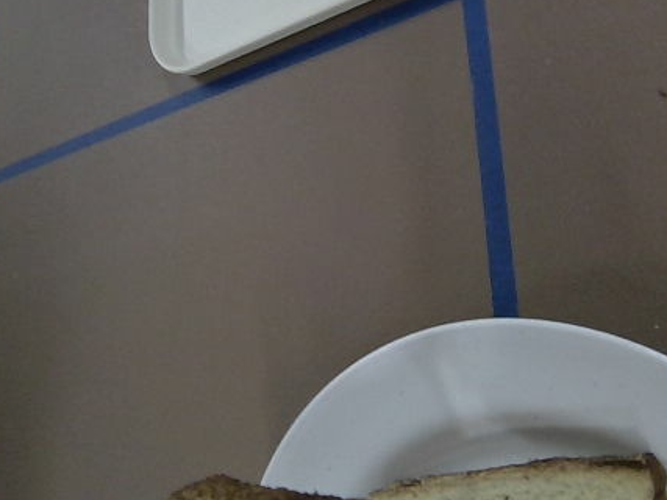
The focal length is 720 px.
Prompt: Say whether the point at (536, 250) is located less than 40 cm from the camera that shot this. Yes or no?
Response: yes

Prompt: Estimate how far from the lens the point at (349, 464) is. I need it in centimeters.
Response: Estimated at 28.0 cm.

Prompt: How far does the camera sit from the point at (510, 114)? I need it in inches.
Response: Its depth is about 11.7 in.

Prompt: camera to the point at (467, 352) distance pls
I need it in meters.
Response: Roughly 0.254 m from the viewpoint.

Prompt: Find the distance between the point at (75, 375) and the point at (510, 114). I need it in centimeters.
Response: About 29.2 cm apart.

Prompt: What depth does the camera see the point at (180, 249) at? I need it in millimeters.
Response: Approximately 395 mm.

